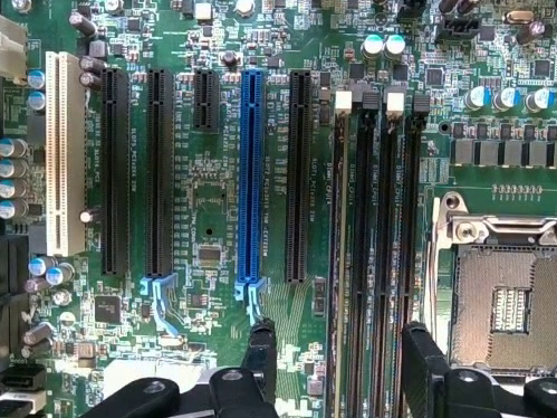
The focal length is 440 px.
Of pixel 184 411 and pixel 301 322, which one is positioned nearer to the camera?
pixel 184 411

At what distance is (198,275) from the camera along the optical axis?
0.663 ft

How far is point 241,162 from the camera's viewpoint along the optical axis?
0.625 feet

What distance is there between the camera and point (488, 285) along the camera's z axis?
188 millimetres

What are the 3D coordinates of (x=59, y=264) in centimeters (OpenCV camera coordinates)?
(-10.1, 2.6, 20.7)

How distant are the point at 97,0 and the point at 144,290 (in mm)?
129

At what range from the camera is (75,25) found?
0.623ft

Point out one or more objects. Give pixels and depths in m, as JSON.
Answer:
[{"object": "ram", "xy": [338, 263], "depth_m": 0.194}, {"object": "empty processor socket", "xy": [516, 307], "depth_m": 0.188}, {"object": "motherboard", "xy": [202, 218], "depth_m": 0.200}]

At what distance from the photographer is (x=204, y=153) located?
0.652 feet

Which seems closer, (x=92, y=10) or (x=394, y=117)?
(x=394, y=117)

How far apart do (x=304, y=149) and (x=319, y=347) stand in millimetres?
89

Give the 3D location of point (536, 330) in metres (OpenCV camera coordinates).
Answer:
(0.114, 0.054, 0.187)

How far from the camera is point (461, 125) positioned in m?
0.19

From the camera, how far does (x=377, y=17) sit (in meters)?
0.19

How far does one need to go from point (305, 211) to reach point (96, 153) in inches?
3.86

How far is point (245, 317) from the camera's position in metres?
0.20

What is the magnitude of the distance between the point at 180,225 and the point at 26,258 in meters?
0.07

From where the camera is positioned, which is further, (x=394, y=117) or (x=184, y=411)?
(x=394, y=117)
